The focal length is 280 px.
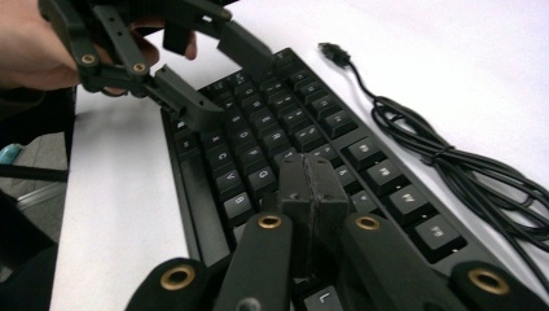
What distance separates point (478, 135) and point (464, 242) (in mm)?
88

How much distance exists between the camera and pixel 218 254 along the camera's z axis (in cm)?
14.8

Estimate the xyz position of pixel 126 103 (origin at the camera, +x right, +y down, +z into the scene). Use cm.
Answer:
(-15.0, -5.3, 28.5)

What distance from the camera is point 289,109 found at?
20.1 centimetres

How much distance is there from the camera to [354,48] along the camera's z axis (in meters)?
0.263

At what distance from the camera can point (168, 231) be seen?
0.182 meters

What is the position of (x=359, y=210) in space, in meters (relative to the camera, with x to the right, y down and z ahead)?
(0.043, 0.028, 0.141)

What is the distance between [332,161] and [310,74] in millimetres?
90

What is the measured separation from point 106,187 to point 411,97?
0.797 feet

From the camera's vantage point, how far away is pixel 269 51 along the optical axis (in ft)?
0.638

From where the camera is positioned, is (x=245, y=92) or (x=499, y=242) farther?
(x=245, y=92)

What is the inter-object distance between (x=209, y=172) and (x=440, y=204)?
0.445 feet

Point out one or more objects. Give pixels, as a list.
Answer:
- cable (447,156)

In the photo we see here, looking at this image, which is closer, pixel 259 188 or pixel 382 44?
pixel 259 188

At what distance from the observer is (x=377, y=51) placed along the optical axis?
0.254 metres

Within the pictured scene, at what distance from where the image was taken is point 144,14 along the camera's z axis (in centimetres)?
18.9

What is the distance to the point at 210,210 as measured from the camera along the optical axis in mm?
166

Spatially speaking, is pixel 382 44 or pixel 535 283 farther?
pixel 382 44
